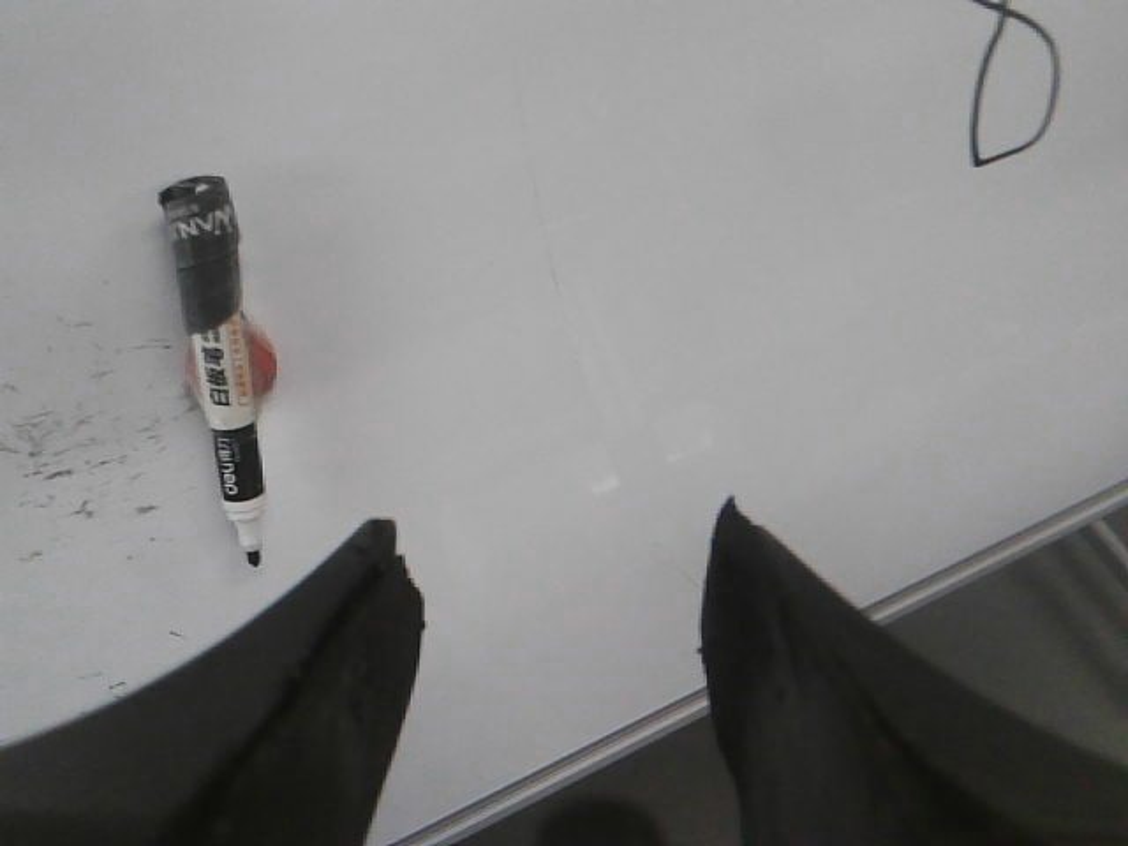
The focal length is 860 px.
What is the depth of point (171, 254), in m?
0.288
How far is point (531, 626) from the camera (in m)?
0.398
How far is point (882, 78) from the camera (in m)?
0.352
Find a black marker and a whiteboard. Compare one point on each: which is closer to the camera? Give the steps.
Black marker: pixel (198, 207), depth ~ 26.0 cm
Whiteboard: pixel (601, 268), depth ~ 34.2 cm
Comparison: 26.0 < 34.2
Closer: black marker
